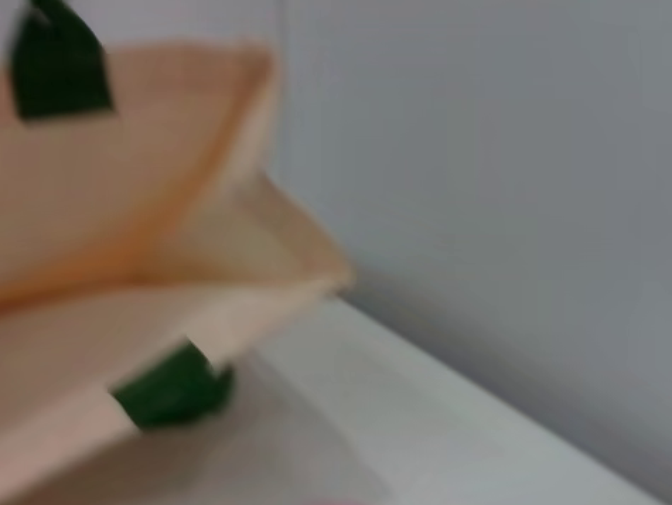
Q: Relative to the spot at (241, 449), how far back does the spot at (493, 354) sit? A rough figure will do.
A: 3 inches.
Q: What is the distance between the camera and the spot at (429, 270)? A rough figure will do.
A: 21 inches.
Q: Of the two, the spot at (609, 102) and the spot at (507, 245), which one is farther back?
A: The spot at (507, 245).
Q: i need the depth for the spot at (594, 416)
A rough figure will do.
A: 18 inches.
